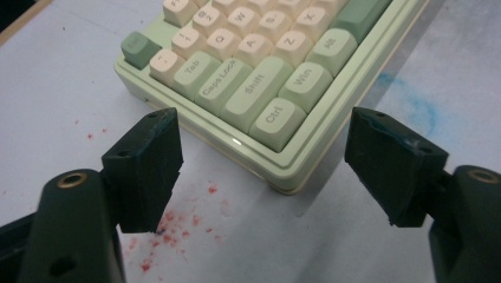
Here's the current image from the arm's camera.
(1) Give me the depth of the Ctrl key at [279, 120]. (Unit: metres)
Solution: The depth is 0.113 metres.
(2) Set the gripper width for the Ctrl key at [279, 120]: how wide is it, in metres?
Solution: The Ctrl key at [279, 120]: about 0.016 metres.
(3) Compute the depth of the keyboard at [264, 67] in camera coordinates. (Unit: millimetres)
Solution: About 128 millimetres.
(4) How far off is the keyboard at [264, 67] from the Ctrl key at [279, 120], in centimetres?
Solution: I get 3.2 centimetres.
